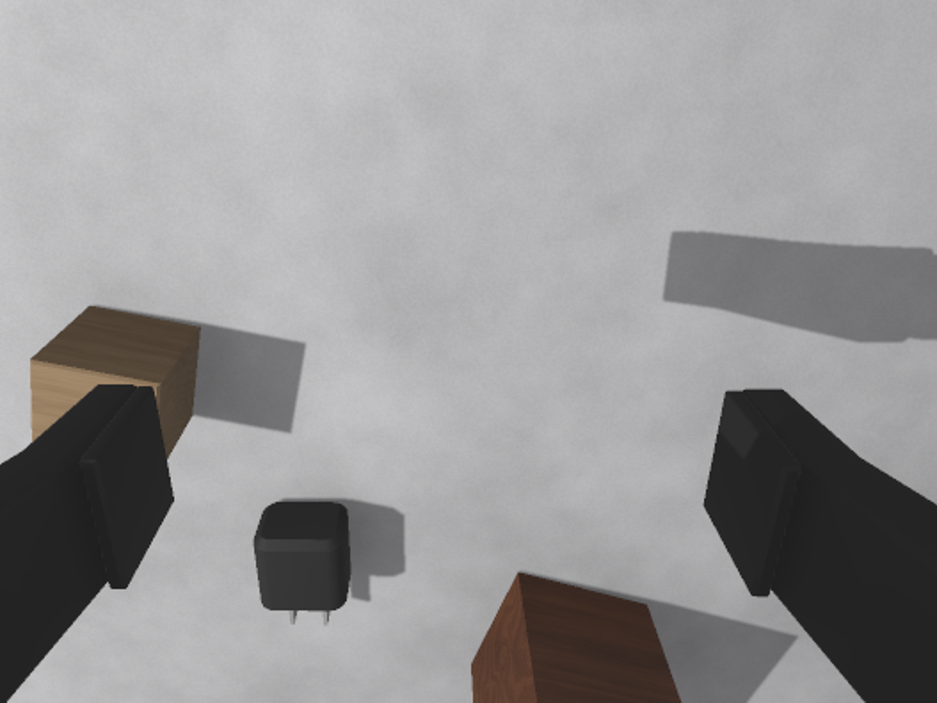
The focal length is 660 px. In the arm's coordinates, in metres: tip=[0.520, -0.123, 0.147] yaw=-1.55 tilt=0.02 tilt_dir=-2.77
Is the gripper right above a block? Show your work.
Block: pixel (569, 648)
Going straight down, the gripper lands at: (435, 215)
Offset right in the image ≈ 0.047 m
Offset up in the image ≈ -0.151 m
Image right, in the arm's axes = (cos(yaw), sin(yaw)) = (cos(-1.55), sin(-1.55)) = (0.021, -1.000)
Image up, in the arm's axes = (-sin(yaw), cos(yaw)) = (1.000, 0.021)
Move = offset right * image right + offset up * image up = 0.047 * (0.021, -1.000) + (-0.151) * (1.000, 0.021) = (-0.150, -0.050) m
Goal = tip + move = (0.520, -0.123) + (-0.150, -0.050) = (0.370, -0.173) m
Distance to move = sqrt((-0.150)^2 + (-0.050)^2) = 0.158 m
Lined up (within 0.02 m)? 0.158 >= 0.02, so no
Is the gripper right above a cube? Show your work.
Cube: pixel (118, 360)
Going straight down, the gripper lands at: (435, 215)
Offset right in the image ≈ -0.093 m
Offset up in the image ≈ -0.035 m
Image right, in the arm's axes = (cos(yaw), sin(yaw)) = (cos(-1.55), sin(-1.55)) = (0.021, -1.000)
Image up, in the arm's axes = (-sin(yaw), cos(yaw)) = (1.000, 0.021)
Move = offset right * image right + offset up * image up = -0.093 * (0.021, -1.000) + (-0.035) * (1.000, 0.021) = (-0.037, 0.092) m
Goal = tip + move = (0.520, -0.123) + (-0.037, 0.092) = (0.483, -0.031) m
Distance to move = sqrt((-0.037)^2 + 0.092^2) = 0.099 m
Lined up (within 0.02 m)? 0.099 >= 0.02, so no
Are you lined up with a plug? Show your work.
Plug: pixel (303, 557)
Going straight down, the gripper lands at: (435, 215)
Offset right in the image ≈ -0.046 m
Offset up in the image ≈ -0.115 m
Image right, in the arm's axes = (cos(yaw), sin(yaw)) = (cos(-1.55), sin(-1.55)) = (0.021, -1.000)
Image up, in the arm's axes = (-sin(yaw), cos(yaw)) = (1.000, 0.021)
Move = offset right * image right + offset up * image up = -0.046 * (0.021, -1.000) + (-0.115) * (1.000, 0.021) = (-0.116, 0.044) m
Goal = tip + move = (0.520, -0.123) + (-0.116, 0.044) = (0.404, -0.079) m
Distance to move = sqrt((-0.116)^2 + 0.044^2) = 0.124 m
Lined up (within 0.02 m)? 0.124 >= 0.02, so no
